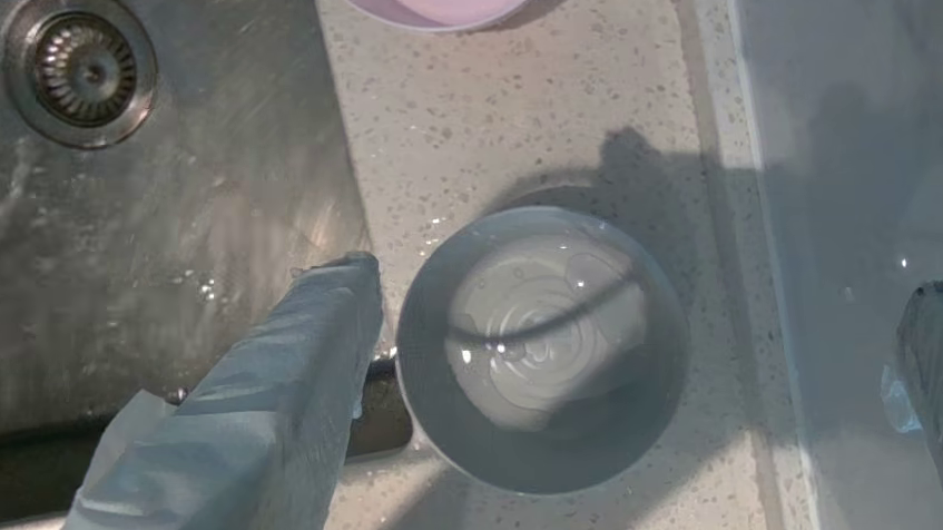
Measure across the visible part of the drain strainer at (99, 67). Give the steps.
Real span ~ 11.9 cm
Endpoints: (2, 67), (156, 67)
Apparent span = 156 - 2 = 154 px
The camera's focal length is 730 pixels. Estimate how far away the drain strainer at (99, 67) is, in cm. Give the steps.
Depth = focal length * real span / apparent span = 730 * 11.9 / 154 = 56.4 cm
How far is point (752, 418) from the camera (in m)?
0.326
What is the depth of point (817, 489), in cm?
30.2
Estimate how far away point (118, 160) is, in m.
0.555
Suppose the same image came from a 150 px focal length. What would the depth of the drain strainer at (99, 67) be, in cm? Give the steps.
Depth = focal length * real span / apparent span = 150 * 11.9 / 154 = 11.6 cm
